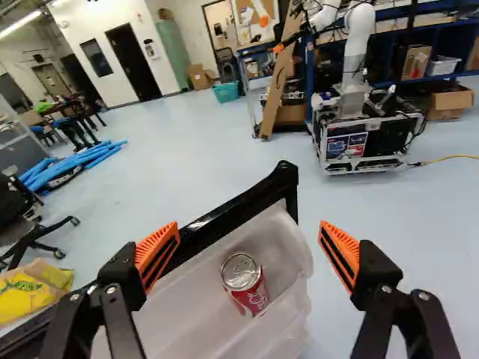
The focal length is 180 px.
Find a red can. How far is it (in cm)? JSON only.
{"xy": [243, 280], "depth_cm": 23.1}
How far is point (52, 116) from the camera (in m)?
4.223
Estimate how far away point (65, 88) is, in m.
5.830
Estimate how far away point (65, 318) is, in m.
0.088
